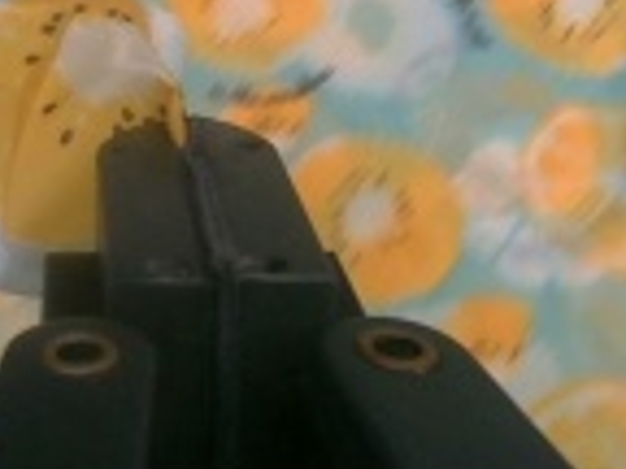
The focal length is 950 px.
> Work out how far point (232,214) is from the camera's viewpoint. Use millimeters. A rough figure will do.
93 mm
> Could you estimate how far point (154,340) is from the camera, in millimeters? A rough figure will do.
83 mm
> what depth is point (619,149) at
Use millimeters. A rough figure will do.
268 mm
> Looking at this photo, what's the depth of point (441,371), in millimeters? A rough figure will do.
75 mm
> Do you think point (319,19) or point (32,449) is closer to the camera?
point (32,449)
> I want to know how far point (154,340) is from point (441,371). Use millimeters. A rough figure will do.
24 mm
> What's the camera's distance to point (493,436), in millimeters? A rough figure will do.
68 mm
